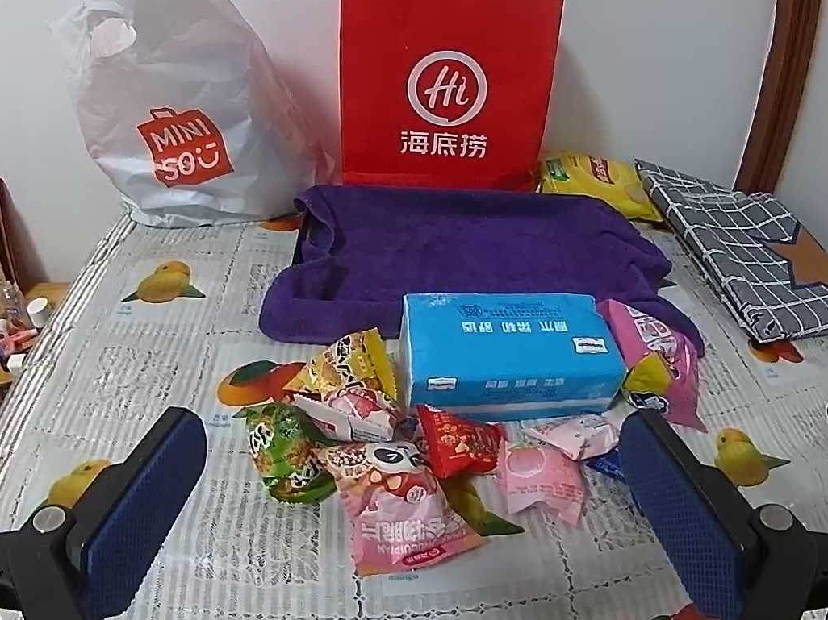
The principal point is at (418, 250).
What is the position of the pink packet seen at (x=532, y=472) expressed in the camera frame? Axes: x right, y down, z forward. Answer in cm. (7.3, 12.4, 28.2)
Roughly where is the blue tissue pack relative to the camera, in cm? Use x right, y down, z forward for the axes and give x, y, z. (4.6, 5.7, 32.3)
